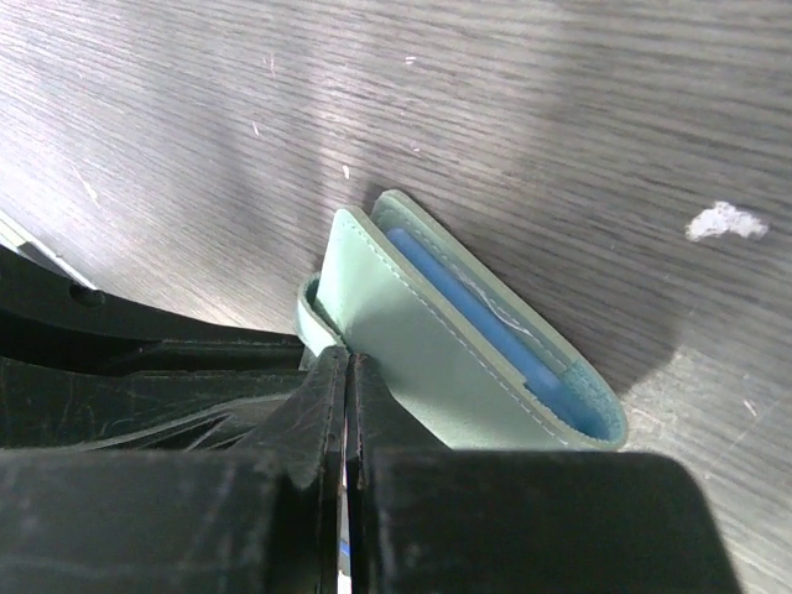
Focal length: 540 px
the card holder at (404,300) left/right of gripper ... Right.
